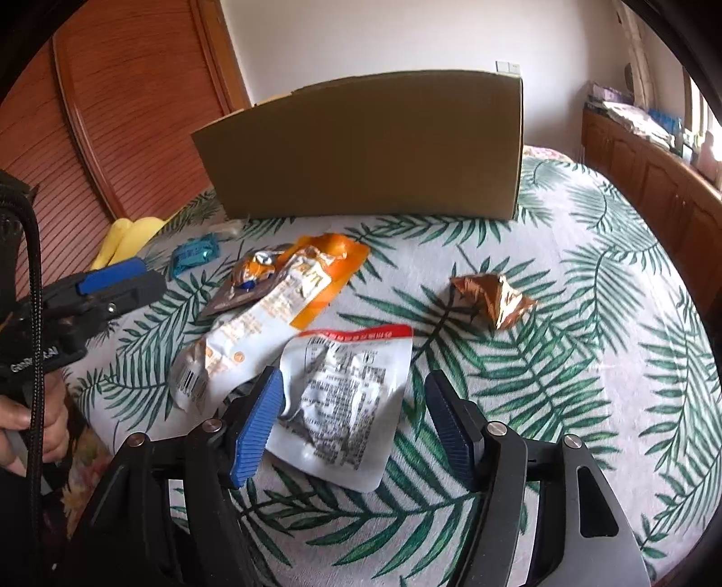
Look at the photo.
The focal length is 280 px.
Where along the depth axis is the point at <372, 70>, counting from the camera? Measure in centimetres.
That's 141.5 cm.
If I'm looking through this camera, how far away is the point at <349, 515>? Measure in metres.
The point at <349, 515> sits about 0.090 m away.
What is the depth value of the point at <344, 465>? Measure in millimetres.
Maybe 101 mm.
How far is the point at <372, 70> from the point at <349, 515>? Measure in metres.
It's about 2.116 m.
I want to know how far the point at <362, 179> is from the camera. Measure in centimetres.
Somewhere near 21.7 cm.
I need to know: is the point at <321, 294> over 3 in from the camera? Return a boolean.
true
